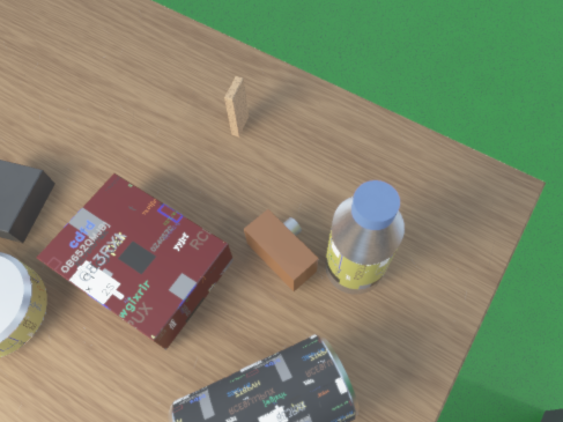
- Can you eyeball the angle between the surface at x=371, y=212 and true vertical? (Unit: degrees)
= 90
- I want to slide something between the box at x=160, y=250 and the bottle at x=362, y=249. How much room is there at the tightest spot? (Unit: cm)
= 8.2
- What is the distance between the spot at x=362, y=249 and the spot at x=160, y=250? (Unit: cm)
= 16.6
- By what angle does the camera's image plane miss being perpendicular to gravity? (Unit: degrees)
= 27
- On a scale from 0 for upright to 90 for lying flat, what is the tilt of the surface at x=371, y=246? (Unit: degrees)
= 28
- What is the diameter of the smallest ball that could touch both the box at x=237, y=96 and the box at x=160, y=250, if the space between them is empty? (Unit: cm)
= 10.8
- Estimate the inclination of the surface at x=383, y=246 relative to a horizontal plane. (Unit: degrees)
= 63
